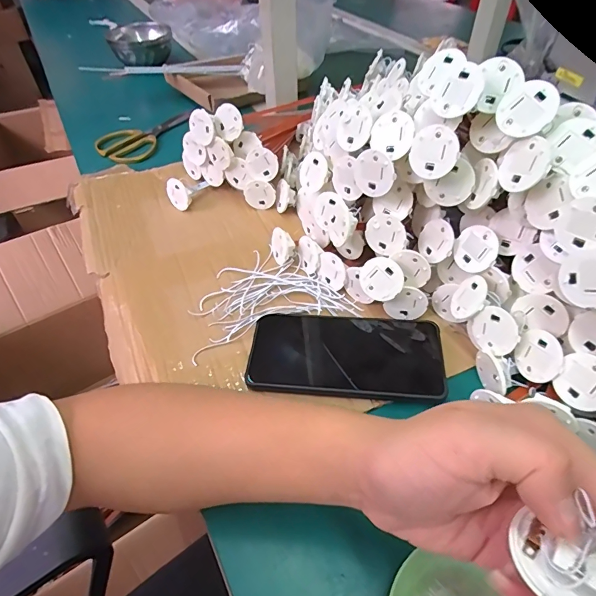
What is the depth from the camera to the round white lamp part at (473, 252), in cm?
34.3
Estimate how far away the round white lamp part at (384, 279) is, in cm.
36.3
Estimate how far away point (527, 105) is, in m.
0.288
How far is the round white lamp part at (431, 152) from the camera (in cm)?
31.5
